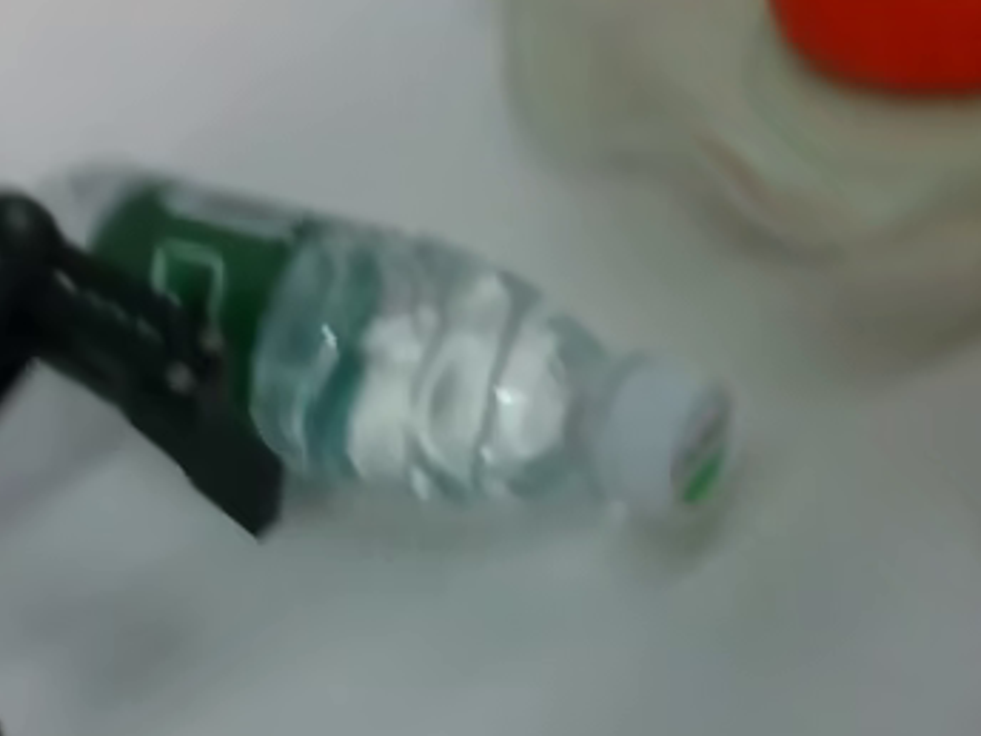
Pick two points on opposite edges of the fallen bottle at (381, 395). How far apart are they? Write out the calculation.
Physical size ≈ 5.9 cm
Edge pixels: (360, 493), (418, 234)
Apparent size = sqrt((418 - 360)^2 + (493 - 234)^2) = 265 px
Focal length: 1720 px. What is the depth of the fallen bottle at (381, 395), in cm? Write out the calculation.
Depth = focal length * physical size / apparent size = 1720 * 5.9 / 265 = 38.3 cm
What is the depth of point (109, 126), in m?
0.52
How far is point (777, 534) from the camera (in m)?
0.38
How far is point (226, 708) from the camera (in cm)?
39.6
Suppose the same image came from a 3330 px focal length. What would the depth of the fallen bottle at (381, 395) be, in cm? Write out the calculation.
Depth = focal length * physical size / apparent size = 3330 * 5.9 / 265 = 74.1 cm
